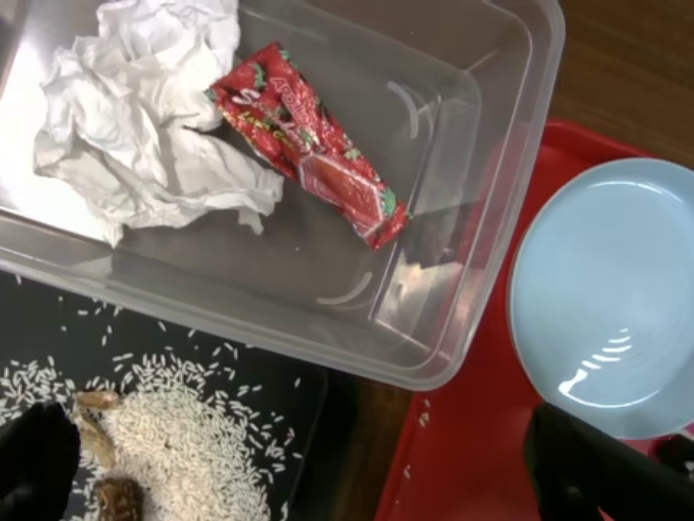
| the crumpled white napkin at [149, 116] → the red shiny wrapper at [308, 138] length (metres) | 0.09 |
